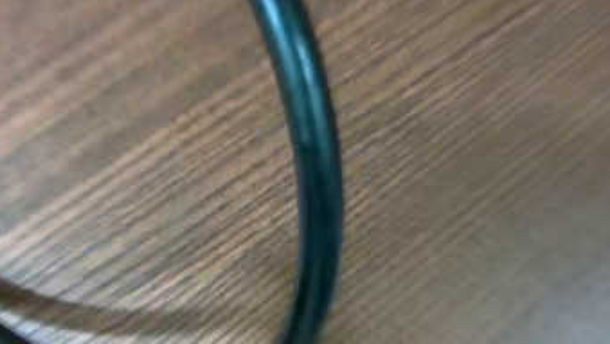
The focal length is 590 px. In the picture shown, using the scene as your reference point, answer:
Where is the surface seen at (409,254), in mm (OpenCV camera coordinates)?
(24, 19, 135)

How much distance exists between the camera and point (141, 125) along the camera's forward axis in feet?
0.46

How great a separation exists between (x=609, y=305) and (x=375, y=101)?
0.07m

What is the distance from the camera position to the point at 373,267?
134mm

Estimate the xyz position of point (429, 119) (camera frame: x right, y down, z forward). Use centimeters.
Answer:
(3.0, -1.2, 13.9)

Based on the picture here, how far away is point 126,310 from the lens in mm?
133

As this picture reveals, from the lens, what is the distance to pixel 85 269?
0.14 meters

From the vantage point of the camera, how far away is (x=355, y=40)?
142 mm

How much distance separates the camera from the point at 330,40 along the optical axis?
142mm

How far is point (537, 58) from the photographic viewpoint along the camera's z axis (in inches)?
5.55

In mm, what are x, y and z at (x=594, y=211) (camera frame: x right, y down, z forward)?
(68, 9, 136)

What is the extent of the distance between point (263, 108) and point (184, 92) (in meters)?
0.02

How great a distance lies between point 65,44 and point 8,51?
0.01 m

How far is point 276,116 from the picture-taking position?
0.457 ft

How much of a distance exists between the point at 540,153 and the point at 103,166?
0.10m

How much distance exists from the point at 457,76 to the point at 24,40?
0.345ft

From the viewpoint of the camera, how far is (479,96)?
0.458 ft

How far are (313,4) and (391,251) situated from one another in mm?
62
